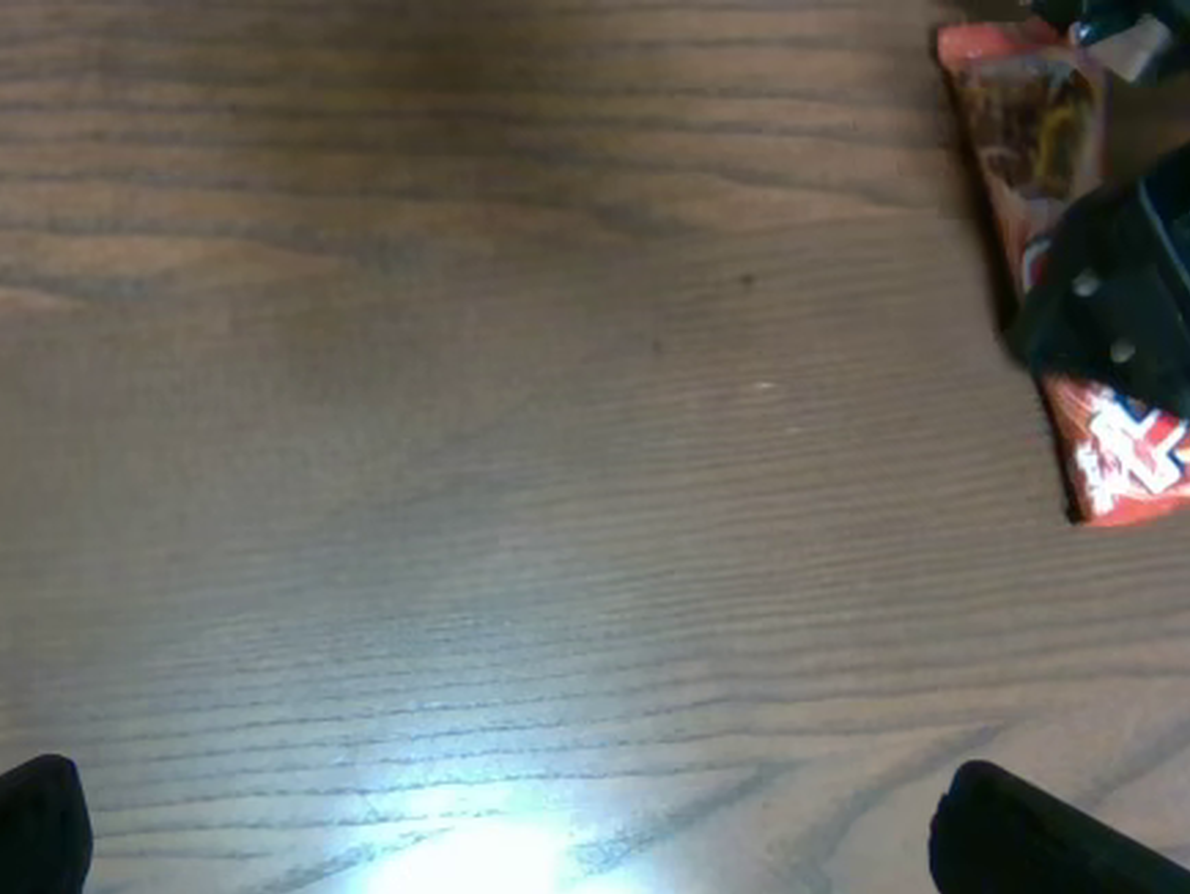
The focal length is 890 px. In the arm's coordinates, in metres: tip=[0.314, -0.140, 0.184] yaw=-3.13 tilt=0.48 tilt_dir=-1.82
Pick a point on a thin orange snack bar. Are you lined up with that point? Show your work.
Thin orange snack bar: pixel (1147, 464)
Where the gripper would land: (423, 606)
Offset right in the image ≈ 0.242 m
Offset up in the image ≈ 0.047 m
Image right, in the arm's axes = (cos(yaw), sin(yaw)) = (cos(-3.13), sin(-3.13)) = (-1.000, -0.012)
Image up, in the arm's axes = (-sin(yaw), cos(yaw)) = (0.012, -1.000)
Move = offset right × image right + offset up × image up = 0.242 × (-1.000, -0.012) + 0.047 × (0.012, -1.000) = (-0.241, -0.050) m
Goal = tip + move = (0.314, -0.140) + (-0.241, -0.050) = (0.073, -0.190) m
Distance to move = √((-0.241)² + (-0.050)²) = 0.246 m
Lined up (within 0.02 m)? 0.246 ≥ 0.02, so no
